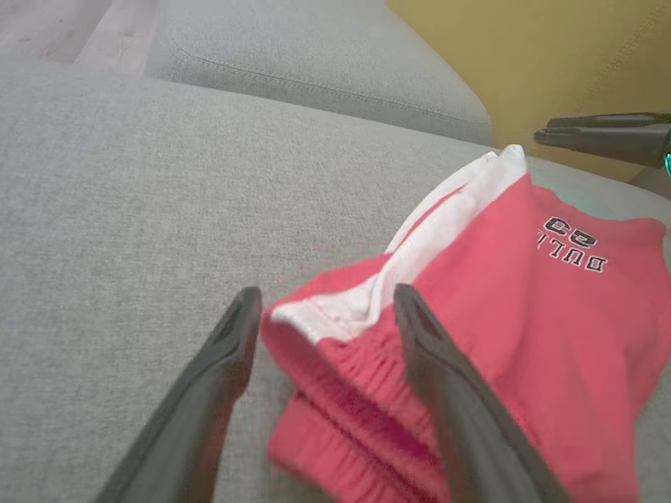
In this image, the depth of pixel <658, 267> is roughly 23 centimetres.
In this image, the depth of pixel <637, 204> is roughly 43 centimetres.
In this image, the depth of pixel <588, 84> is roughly 53 centimetres.
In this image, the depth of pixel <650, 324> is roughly 19 centimetres.
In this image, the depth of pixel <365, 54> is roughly 53 centimetres.
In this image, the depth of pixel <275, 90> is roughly 45 centimetres.
